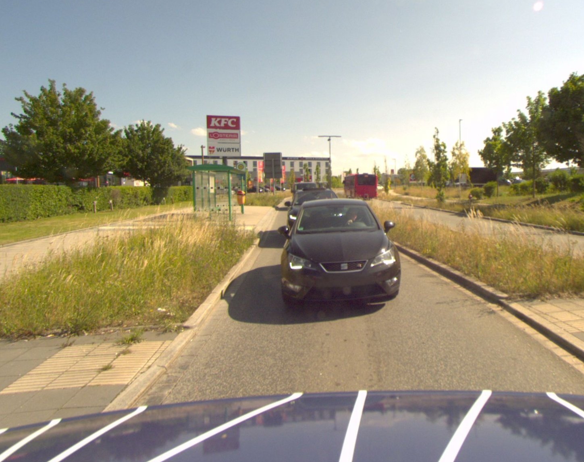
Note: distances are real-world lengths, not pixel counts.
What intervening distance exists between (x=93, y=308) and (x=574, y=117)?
2389 centimetres

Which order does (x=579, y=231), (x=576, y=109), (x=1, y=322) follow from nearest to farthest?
1. (x=1, y=322)
2. (x=579, y=231)
3. (x=576, y=109)

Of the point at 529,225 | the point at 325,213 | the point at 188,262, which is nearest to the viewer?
the point at 325,213

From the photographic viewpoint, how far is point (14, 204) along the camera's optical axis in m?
16.6

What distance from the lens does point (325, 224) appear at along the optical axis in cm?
814

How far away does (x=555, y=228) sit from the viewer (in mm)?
12688

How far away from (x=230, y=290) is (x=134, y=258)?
2.26 metres

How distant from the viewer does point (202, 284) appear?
21.8 feet

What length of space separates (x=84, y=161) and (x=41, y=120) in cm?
250

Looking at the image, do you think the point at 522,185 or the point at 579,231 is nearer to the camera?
the point at 579,231

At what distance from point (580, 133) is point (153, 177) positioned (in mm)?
29121

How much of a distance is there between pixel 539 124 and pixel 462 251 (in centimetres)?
1852

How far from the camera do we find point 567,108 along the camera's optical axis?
19273 mm

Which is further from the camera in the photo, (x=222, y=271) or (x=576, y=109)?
(x=576, y=109)

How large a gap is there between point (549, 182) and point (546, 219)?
19.5 meters

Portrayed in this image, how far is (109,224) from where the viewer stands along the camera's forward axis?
1701 cm

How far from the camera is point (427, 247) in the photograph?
800 cm

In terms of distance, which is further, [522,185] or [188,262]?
[522,185]

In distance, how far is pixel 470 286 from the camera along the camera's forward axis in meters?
5.44

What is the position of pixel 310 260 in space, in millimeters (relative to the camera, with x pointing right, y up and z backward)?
(300, -378, -4821)

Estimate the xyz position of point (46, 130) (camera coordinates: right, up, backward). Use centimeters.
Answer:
(-1141, 493, -2014)

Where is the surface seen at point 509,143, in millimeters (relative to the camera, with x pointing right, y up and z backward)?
(19570, 7811, -29257)

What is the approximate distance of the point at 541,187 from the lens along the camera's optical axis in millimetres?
28725
